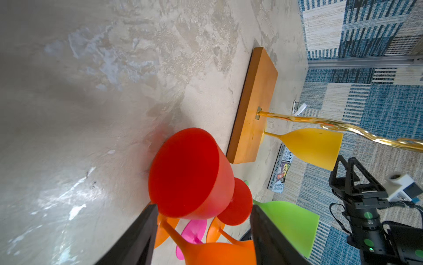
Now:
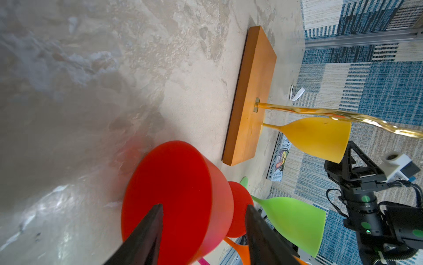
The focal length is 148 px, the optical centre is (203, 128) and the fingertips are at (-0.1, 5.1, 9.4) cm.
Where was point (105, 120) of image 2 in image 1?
[144, 108]
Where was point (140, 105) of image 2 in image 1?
[167, 101]
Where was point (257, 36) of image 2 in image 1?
[260, 55]
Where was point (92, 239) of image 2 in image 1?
[124, 198]
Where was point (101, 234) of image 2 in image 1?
[130, 196]
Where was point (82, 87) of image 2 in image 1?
[134, 83]
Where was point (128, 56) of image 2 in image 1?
[163, 65]
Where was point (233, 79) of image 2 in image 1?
[238, 89]
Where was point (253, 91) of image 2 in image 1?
[256, 101]
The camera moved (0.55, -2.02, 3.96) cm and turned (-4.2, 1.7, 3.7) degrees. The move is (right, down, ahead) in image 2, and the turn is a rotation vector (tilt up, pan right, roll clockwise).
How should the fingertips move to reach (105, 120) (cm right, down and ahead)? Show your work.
In image 1: (144, 108)
Lens distortion: small
With the camera's turn undone = (144, 108) rotated by (4.2, -1.7, -3.7) degrees = (137, 101)
Shift in x = 137 - 105 = 32 px
Pixels from centre = 137 - 203 = -66 px
Depth = (focal length * move right - pixels from centre * move ahead) / shift = (148 * 0.55 - (-66) * 3.96) / 32 = (81.4 - (-261.36)) / 32 = 342.76 / 32 = 10.7 cm
Right of the camera = (x - centre x) * depth / focal length = (105 - 203) * 10.7 / 148 = -7.1 cm
Down from the camera = (y - centre y) * depth / focal length = (120 - 128) * 10.7 / 148 = -0.6 cm
From the fingertips = (right, down, depth) - fingertips = (-7.1, -0.6, 10.7) - (-0.1, 5.1, 9.4) = (-7.0, -5.7, 1.3) cm
If I closed now, would that point be between the fingertips? no
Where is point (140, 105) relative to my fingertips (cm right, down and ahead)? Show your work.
In image 1: (167, 101)
Lens distortion: small
With the camera's turn undone = (167, 101) rotated by (4.2, -1.7, -3.7) degrees = (160, 92)
Shift in x = 160 - 140 = 20 px
Pixels from centre = 160 - 203 = -43 px
Depth = (focal length * move right - pixels from centre * move ahead) / shift = (148 * 0.55 - (-43) * 3.96) / 20 = (81.4 - (-170.28)) / 20 = 251.68 / 20 = 12.6 cm
Right of the camera: about -5.3 cm
Down from the camera: about -1.8 cm
From the fingertips = (right, down, depth) - fingertips = (-5.3, -1.8, 12.6) - (-0.1, 5.1, 9.4) = (-5.2, -6.9, 3.2) cm
If I closed now, would that point be between the fingertips? no
